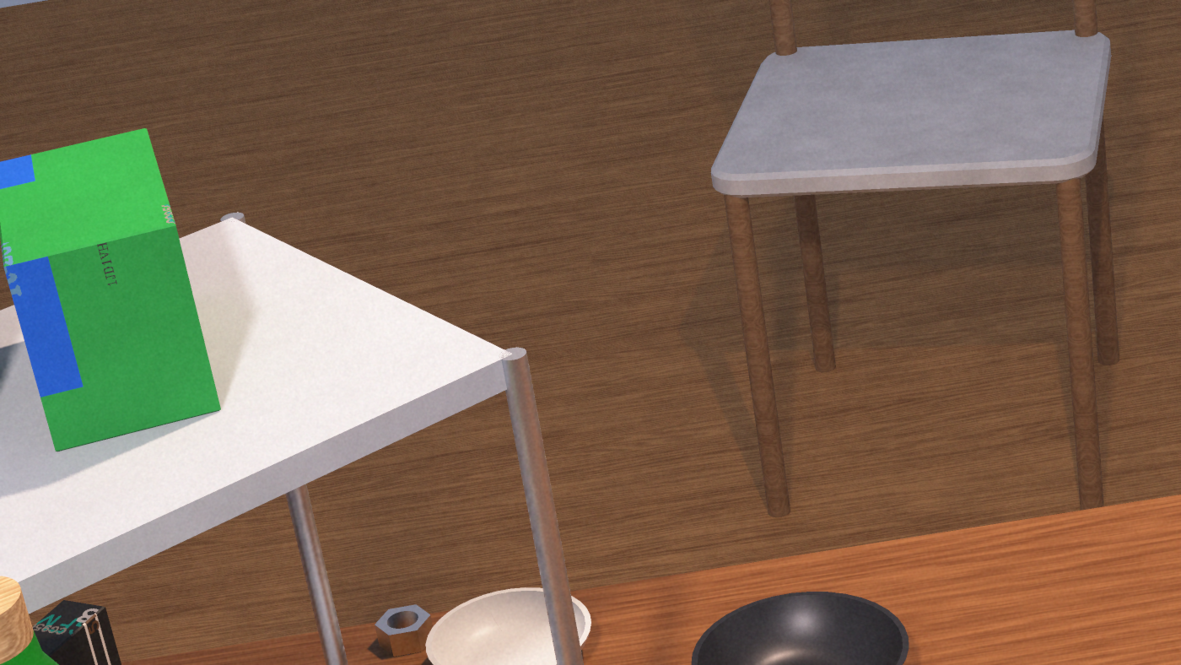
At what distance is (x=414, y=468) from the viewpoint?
329.6 cm

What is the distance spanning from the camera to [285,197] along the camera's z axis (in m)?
4.256

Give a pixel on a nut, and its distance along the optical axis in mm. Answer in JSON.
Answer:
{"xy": [403, 629], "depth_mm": 1280}

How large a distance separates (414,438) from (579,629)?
2.131 metres

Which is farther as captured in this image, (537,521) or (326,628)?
(326,628)

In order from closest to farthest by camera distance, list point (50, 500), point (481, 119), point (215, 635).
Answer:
point (50, 500) → point (215, 635) → point (481, 119)

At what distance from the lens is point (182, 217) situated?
424.4cm

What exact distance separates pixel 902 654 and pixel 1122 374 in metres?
2.139

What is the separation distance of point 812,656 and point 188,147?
3.481 metres

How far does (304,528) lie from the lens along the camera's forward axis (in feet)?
3.950

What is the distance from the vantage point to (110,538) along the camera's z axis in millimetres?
879

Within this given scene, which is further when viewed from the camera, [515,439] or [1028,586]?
[1028,586]

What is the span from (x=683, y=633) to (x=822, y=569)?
0.087 meters

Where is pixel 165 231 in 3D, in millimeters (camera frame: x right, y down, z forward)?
(-159, -38, 923)

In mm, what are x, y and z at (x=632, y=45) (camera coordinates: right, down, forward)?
(79, -543, 4684)

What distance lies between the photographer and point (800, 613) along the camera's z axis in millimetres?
1227

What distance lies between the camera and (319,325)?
1.016 m

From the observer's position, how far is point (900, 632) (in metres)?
1.185
